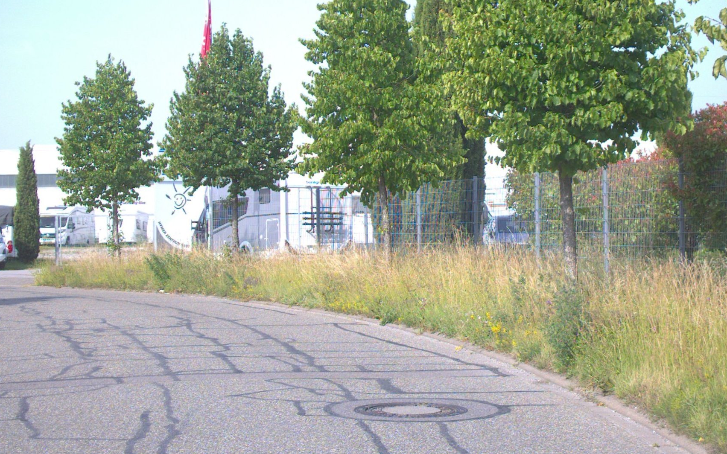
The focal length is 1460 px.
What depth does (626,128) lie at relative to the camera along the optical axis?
662 inches

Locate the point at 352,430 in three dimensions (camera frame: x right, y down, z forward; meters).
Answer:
(-0.07, 1.40, 10.11)

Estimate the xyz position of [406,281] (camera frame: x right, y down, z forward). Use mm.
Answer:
(631, 790, 21368)

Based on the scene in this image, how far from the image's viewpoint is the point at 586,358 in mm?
12613

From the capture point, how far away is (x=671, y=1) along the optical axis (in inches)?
595

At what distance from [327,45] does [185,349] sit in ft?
30.7

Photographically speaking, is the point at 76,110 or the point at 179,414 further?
the point at 76,110

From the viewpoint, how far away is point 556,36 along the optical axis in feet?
49.6

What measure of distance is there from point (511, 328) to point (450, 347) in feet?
4.27

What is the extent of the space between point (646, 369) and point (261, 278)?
17.1 meters

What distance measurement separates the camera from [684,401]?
10119 mm

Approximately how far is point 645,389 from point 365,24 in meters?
13.9

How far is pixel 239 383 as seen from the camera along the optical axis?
12854 millimetres

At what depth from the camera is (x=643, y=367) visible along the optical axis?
38.0ft

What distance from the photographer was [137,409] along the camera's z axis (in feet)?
37.2

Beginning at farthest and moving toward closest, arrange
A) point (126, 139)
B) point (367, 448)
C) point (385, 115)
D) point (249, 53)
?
point (126, 139), point (249, 53), point (385, 115), point (367, 448)

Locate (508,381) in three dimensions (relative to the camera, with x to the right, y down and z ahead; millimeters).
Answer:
(1302, 1384, 13165)

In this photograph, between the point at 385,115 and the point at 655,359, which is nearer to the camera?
the point at 655,359

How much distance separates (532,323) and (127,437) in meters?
6.24

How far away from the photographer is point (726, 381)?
9.97m

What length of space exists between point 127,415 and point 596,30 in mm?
6788

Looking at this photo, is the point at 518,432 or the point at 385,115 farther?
the point at 385,115

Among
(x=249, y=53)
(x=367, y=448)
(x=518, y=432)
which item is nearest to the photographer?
(x=367, y=448)
